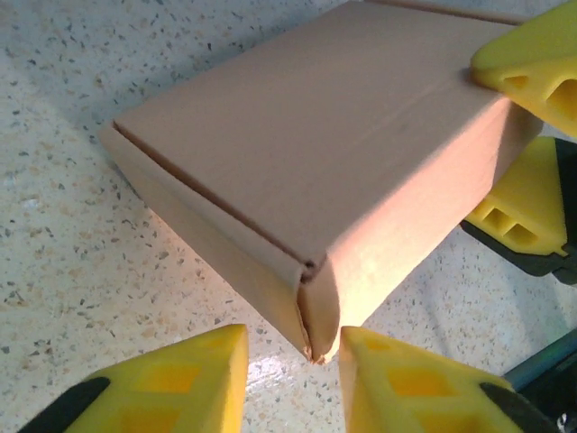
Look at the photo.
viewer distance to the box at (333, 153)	9.9 cm
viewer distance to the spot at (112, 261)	14.4 cm
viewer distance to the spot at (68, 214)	13.7 cm
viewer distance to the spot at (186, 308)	15.7 cm
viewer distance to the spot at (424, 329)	23.6 cm
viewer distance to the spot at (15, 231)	12.8 cm
